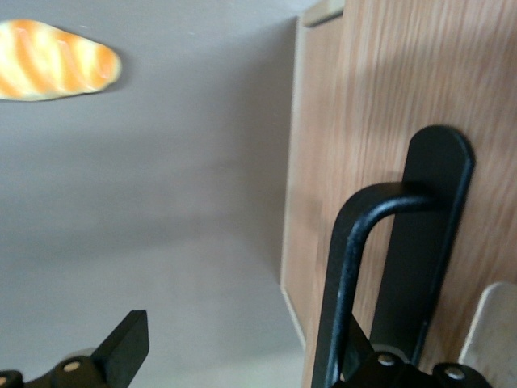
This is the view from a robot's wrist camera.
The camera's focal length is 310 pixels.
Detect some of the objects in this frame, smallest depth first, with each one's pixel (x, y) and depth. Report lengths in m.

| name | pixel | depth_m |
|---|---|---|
| wooden cabinet | [371, 77] | 0.165 |
| toy bread loaf | [39, 61] | 0.262 |

